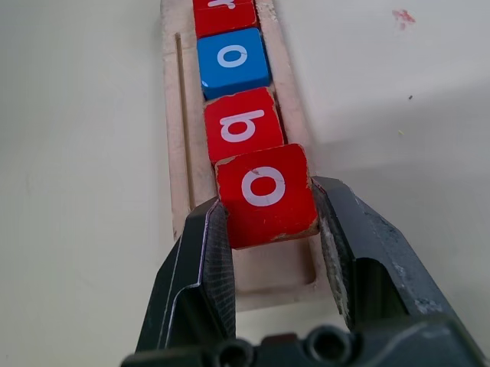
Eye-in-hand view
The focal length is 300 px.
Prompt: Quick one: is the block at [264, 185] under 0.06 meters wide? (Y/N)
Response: Y

